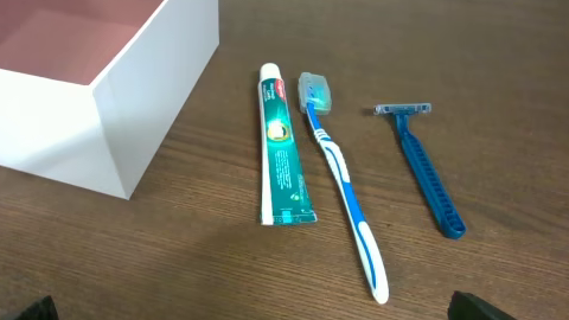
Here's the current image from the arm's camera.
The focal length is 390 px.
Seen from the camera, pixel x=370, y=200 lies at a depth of 10.5 in.
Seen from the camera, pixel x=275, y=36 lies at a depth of 15.2 in.
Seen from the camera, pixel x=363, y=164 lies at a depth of 11.3 in.
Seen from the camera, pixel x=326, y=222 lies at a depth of 9.9 in.
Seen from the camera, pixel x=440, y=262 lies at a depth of 9.5 in.
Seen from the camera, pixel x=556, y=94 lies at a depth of 14.6 in.
